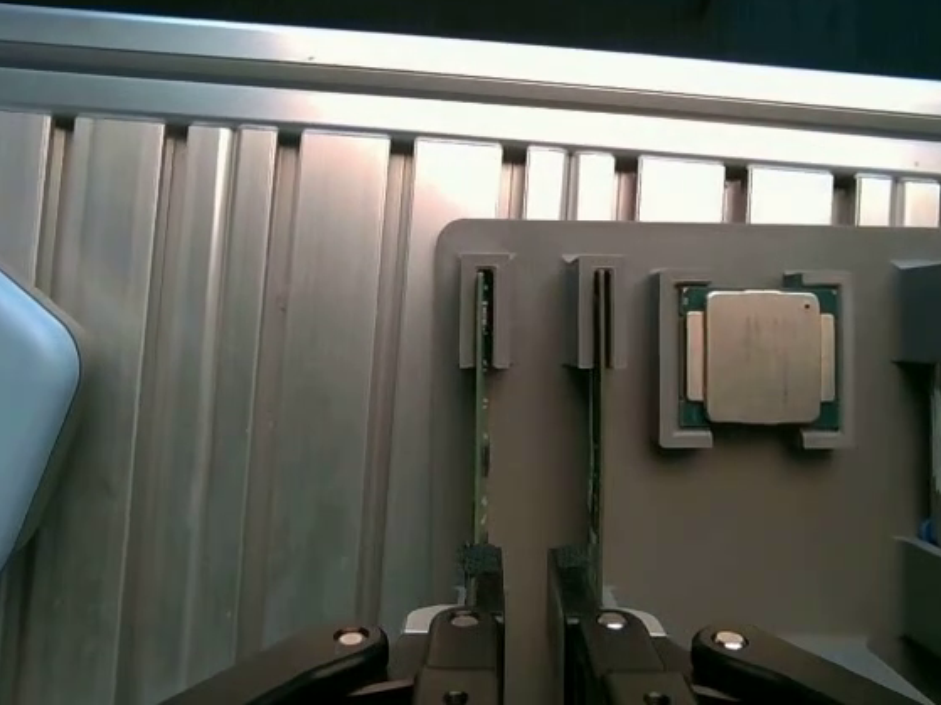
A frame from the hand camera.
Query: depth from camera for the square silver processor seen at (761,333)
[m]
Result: The square silver processor seen at (761,333) is at a depth of 0.213 meters.
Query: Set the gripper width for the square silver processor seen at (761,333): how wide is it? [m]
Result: To grasp the square silver processor seen at (761,333), the gripper must open about 0.038 meters.
